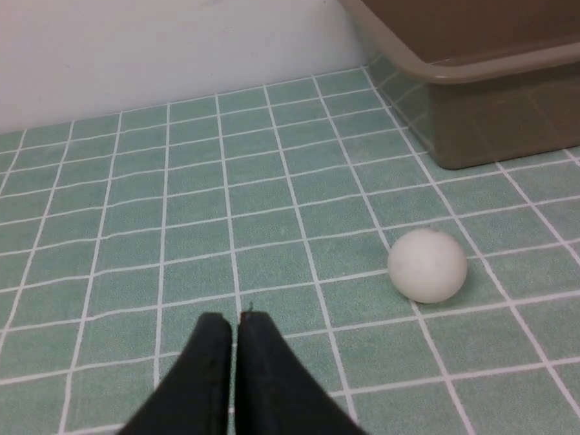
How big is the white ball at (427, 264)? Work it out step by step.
Actual size ≈ 3.9 cm
Edge pixels: (427, 229), (427, 302)
Size in the image = 302 − 229 = 73 px
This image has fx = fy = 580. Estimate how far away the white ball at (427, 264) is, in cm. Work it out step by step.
Depth = focal length × actual size ÷ size in the image = 580 × 3.9 ÷ 73 = 31.0 cm
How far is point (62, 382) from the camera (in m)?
0.312
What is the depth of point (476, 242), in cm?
34.8
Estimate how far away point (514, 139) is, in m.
0.388
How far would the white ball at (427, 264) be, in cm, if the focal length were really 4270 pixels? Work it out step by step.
Depth = focal length × actual size ÷ size in the image = 4270 × 3.9 ÷ 73 = 228.1 cm
